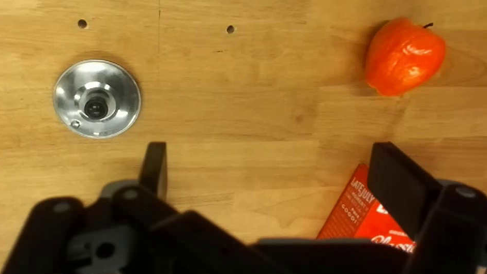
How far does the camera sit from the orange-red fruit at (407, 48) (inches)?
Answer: Around 15.7in.
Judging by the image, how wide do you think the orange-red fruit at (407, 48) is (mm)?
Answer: Around 73mm.
